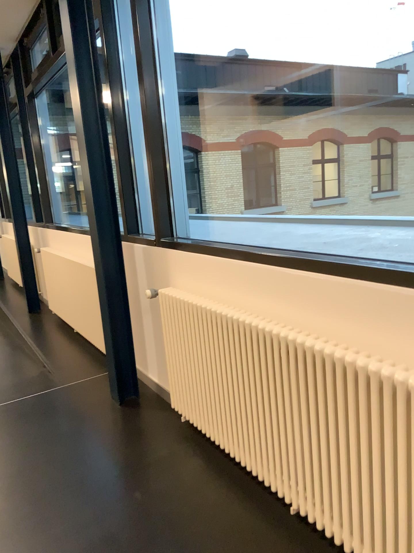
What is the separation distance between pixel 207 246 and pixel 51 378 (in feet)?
6.73

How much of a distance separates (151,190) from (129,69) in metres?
0.74

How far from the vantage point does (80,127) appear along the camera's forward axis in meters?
2.82

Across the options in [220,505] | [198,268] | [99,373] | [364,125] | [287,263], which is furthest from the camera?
[364,125]

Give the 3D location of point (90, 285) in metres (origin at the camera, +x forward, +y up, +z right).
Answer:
(3.90, -0.13, -0.99)

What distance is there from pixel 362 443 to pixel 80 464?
159cm

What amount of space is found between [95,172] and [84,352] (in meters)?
1.93

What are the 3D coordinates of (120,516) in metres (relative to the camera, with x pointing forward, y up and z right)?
(2.01, -1.08, -0.38)

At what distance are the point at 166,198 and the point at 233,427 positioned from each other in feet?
4.69

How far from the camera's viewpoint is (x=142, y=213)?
9.48 feet

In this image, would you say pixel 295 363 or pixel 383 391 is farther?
pixel 295 363

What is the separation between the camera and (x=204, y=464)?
2.32 meters

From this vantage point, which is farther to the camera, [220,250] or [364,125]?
[364,125]

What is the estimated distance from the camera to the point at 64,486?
225 cm

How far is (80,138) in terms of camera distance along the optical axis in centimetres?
284

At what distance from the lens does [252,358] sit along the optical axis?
1.90 m

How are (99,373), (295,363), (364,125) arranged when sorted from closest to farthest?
(295,363)
(99,373)
(364,125)

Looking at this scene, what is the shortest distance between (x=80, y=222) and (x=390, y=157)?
314 centimetres

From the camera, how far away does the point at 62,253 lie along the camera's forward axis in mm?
4328

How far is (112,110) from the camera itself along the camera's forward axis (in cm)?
311

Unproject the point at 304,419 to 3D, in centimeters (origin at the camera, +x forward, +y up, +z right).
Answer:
(168, -55, 36)

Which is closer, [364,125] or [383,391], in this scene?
[383,391]

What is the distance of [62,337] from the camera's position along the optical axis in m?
4.64
